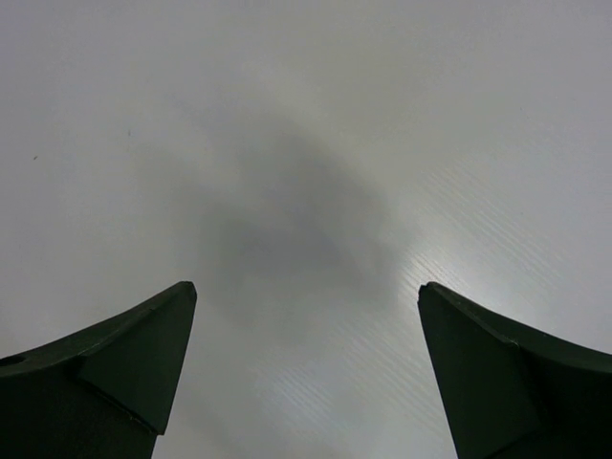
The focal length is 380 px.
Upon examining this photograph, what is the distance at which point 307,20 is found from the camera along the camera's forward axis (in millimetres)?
302

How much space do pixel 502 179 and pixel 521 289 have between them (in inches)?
3.33

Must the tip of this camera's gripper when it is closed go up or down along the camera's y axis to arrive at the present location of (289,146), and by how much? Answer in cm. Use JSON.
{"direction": "up", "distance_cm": 9.2}

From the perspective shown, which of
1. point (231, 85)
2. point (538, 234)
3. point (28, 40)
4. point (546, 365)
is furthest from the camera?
point (28, 40)

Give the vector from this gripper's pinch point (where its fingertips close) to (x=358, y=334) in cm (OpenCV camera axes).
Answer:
(3.9, 5.8, 14.9)

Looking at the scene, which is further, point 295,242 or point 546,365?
point 295,242

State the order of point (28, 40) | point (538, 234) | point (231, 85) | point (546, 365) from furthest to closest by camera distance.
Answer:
1. point (28, 40)
2. point (231, 85)
3. point (538, 234)
4. point (546, 365)

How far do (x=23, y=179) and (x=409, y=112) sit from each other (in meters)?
0.34

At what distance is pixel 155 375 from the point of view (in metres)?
0.11

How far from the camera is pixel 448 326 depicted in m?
0.12

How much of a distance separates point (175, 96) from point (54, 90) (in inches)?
4.52

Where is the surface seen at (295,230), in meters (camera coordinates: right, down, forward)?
(-0.014, -0.003, 0.304)

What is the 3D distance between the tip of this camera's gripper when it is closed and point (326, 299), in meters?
0.16

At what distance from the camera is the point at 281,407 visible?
1.006 ft

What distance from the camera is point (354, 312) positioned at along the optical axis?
0.30 meters

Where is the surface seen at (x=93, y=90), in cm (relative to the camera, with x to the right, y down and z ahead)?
(-19.3, -12.6, 32.6)

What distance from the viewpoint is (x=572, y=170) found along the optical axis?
277 mm

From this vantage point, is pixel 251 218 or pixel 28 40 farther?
pixel 28 40

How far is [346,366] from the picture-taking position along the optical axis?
0.30 m

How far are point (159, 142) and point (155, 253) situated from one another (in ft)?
0.31

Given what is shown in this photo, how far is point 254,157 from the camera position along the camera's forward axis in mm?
308

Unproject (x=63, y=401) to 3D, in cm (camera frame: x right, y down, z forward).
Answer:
(-4.7, 3.1, 7.0)

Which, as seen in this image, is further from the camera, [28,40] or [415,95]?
[28,40]

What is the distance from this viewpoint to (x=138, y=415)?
3.91 inches

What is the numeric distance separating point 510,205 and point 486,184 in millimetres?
24

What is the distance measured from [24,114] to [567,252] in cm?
47.0

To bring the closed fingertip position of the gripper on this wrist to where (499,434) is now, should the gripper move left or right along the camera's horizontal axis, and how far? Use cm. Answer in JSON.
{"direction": "right", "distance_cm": 4.6}
